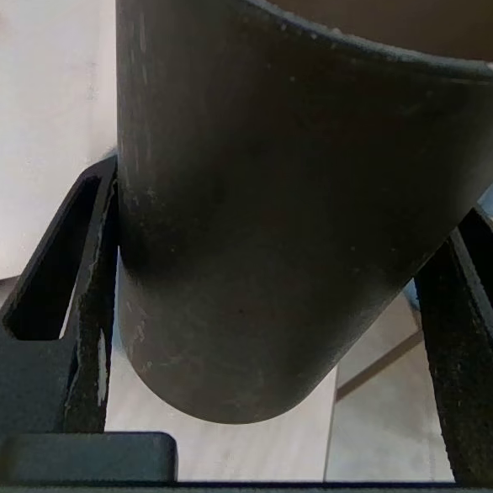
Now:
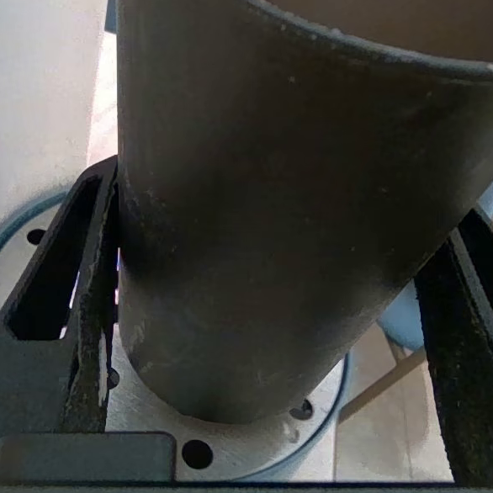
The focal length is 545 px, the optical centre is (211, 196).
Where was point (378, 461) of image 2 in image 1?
[398, 424]
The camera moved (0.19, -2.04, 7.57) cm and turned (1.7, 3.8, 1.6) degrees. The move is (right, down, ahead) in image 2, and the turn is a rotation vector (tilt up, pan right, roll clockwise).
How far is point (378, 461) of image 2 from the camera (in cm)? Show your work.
In image 1: (398, 424)
Lens distortion: small
With the camera's turn undone = (398, 424) rotated by (-1.7, -3.8, -1.6) degrees = (367, 433)
Parallax in y = 433 - 461 = -28 px
Pixels from centre = 433 - 196 = 237 px
Depth = (focal length * move down - pixels from centre * move ahead) / parallax = (545 * (-2.04) - 237 * 7.57) / (-28) = (-1111.8 - 1794.09) / (-28) = -2905.89 / (-28) = 103.8 cm
